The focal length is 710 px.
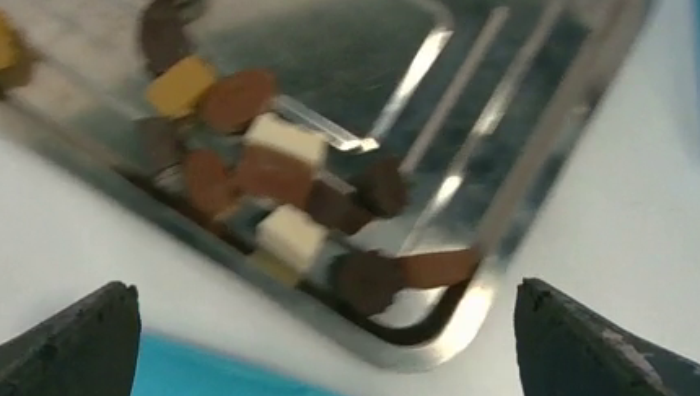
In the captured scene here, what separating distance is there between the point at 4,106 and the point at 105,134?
0.168ft

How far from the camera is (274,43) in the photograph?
0.359 m

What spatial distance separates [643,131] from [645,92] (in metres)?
0.021

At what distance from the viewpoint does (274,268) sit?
0.334 metres

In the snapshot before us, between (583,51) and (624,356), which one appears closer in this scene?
(624,356)

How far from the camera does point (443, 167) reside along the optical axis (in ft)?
1.153

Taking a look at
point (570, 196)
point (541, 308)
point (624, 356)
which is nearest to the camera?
point (624, 356)

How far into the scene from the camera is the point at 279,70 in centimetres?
35.6

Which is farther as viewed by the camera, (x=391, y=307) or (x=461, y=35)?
(x=461, y=35)

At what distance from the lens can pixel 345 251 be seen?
337 mm

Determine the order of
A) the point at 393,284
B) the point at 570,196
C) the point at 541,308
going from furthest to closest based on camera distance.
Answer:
the point at 570,196, the point at 393,284, the point at 541,308

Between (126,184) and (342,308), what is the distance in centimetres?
12.0

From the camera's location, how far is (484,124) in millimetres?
357

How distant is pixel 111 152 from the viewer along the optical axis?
0.344 meters

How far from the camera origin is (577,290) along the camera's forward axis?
0.347 meters

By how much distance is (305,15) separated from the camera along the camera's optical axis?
0.362 meters

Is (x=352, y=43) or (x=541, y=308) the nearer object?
(x=541, y=308)

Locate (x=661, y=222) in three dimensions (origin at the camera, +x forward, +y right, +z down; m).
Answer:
(0.355, 0.156, 0.012)

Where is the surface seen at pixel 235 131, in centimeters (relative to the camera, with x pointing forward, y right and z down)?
(34.2, -5.6, -3.2)

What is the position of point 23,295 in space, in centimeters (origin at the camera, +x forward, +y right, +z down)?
(33.1, -15.6, 4.7)

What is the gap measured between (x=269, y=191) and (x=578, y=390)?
23.2 cm

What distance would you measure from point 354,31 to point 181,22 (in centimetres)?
8.7

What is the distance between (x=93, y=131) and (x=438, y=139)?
0.172 m
